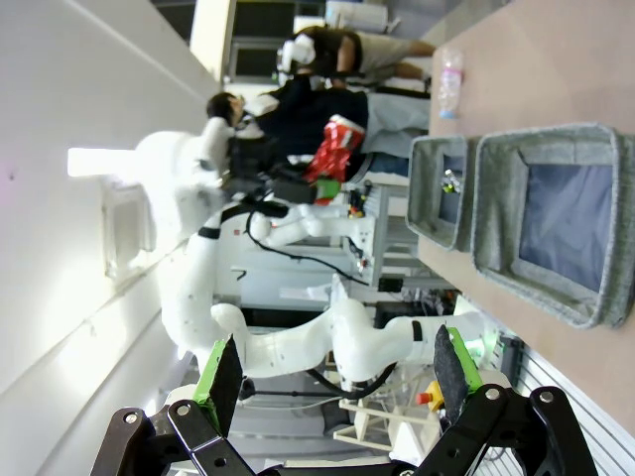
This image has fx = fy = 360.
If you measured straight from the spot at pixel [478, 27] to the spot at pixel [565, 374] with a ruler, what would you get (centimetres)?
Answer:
69.4
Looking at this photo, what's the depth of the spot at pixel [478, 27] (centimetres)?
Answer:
63.5
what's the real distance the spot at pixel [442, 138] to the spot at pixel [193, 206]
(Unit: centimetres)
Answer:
50.3
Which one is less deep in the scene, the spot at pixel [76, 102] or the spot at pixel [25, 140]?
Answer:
spot at pixel [25, 140]
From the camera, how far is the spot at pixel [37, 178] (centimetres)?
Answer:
157.6
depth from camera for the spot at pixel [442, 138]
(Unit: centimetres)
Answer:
70.1
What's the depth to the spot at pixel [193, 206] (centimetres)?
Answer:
56.9
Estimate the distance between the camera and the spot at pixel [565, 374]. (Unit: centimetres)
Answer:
40.0
